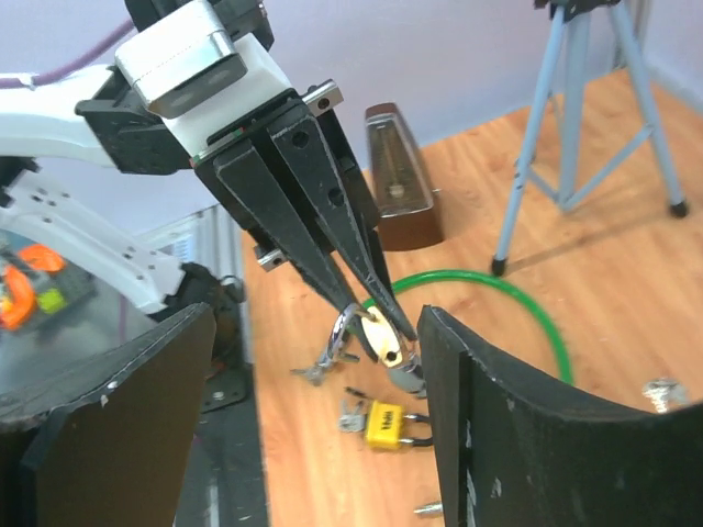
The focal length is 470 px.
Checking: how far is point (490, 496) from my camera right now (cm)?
About 7.9cm.

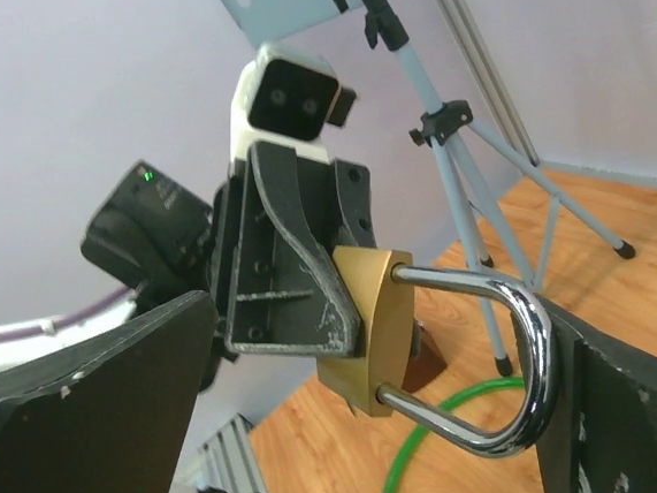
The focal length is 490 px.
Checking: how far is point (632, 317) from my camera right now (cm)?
About 55.5cm.

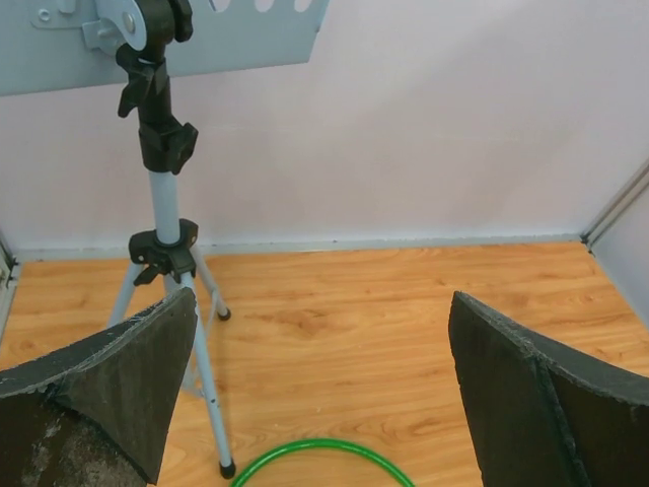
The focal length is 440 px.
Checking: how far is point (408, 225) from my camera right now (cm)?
About 87.7cm.

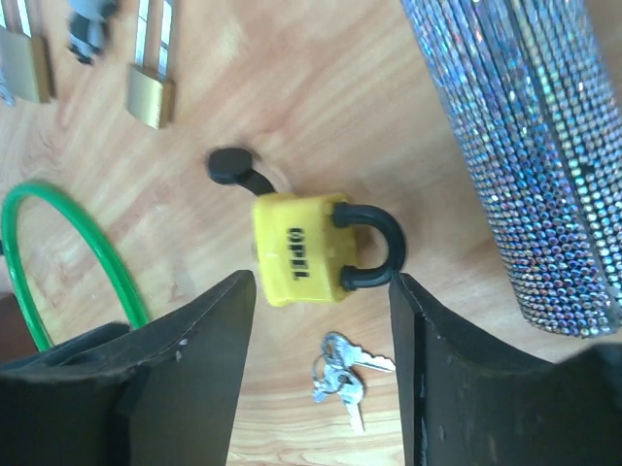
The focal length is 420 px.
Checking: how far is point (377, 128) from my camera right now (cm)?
About 16.0cm.

